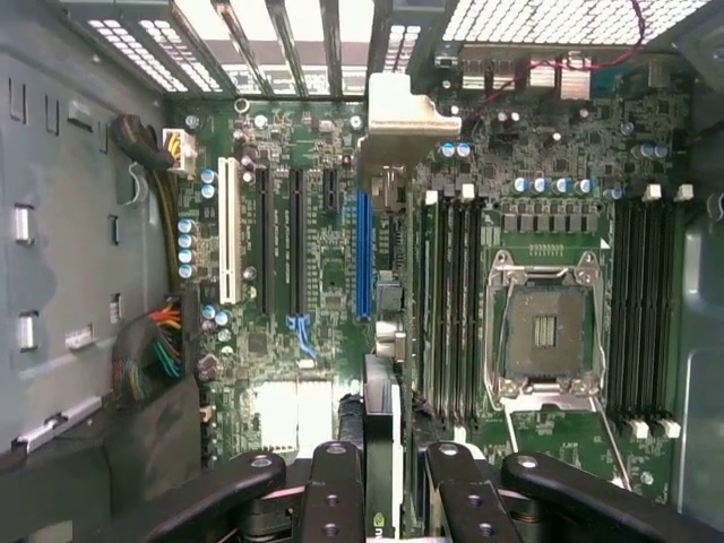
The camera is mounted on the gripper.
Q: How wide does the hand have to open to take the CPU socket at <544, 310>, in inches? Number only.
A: 2.9
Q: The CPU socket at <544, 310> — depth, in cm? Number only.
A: 28.2
